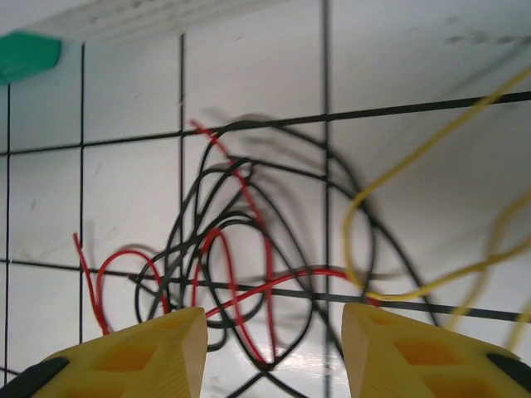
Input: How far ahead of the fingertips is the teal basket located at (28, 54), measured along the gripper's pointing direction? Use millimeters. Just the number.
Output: 205
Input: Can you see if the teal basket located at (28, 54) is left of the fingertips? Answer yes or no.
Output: Yes
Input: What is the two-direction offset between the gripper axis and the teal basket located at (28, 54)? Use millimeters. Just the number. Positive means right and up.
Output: [-185, 63]
